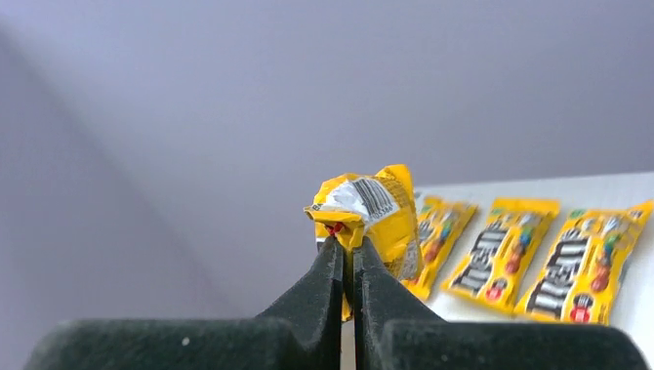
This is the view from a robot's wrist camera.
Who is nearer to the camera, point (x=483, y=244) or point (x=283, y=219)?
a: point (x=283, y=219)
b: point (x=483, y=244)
b
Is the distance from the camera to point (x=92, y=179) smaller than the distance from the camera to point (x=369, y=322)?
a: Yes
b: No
b
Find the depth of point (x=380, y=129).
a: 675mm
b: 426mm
a
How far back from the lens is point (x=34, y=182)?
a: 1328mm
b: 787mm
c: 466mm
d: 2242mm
b
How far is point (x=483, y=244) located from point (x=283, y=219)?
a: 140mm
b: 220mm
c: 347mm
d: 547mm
d
